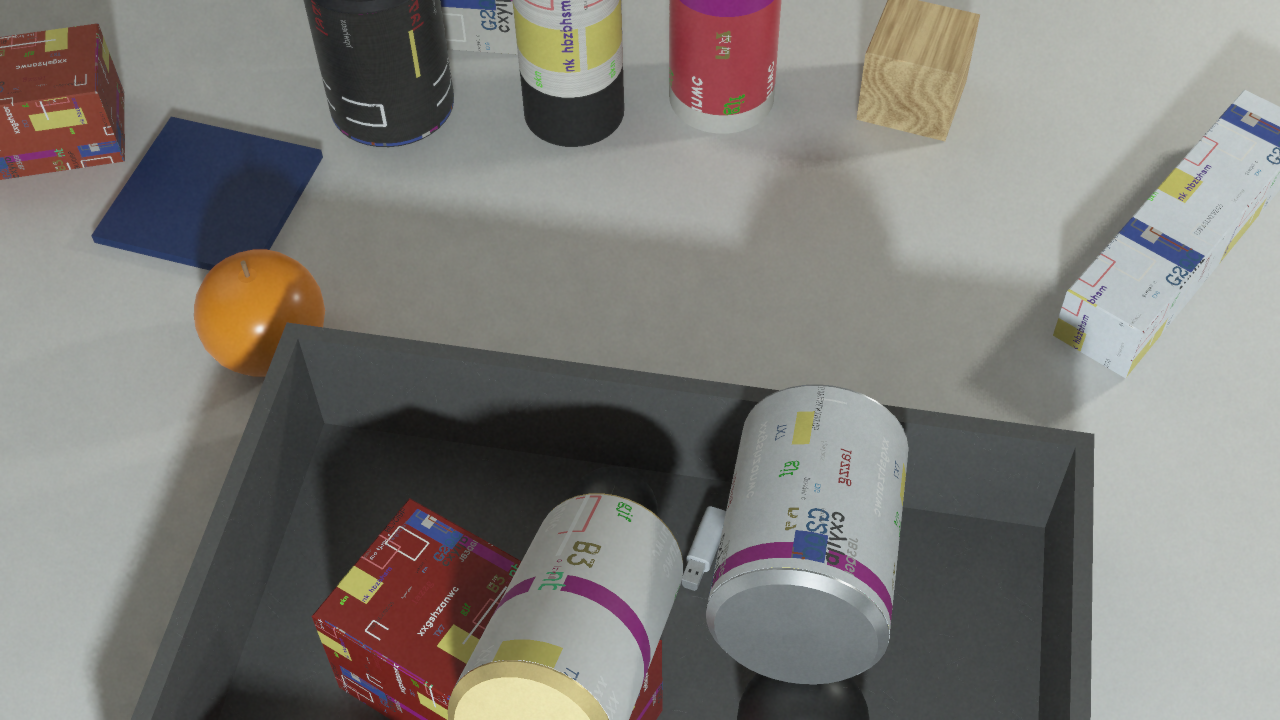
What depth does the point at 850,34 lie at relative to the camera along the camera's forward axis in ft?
3.23

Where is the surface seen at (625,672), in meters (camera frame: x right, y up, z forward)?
(-0.006, -0.120, 0.607)

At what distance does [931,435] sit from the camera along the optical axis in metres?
0.72

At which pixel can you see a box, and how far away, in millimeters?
(1175, 238), 830 millimeters

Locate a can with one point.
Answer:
(576, 618)

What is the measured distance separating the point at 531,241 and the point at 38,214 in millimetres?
283

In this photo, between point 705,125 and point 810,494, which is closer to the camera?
point 810,494

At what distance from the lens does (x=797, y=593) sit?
2.022 feet

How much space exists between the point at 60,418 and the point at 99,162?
0.18m

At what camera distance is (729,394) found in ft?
2.40

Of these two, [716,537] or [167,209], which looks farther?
[167,209]

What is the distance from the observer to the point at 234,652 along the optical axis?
0.73m

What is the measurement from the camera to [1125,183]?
906mm

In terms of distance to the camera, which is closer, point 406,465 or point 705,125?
point 406,465

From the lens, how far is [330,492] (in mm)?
787

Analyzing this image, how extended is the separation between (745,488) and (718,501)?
0.399 ft

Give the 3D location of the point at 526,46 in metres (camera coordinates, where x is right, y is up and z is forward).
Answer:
(-0.063, 0.174, 0.880)

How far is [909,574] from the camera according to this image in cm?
75.6

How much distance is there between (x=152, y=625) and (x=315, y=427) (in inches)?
4.87
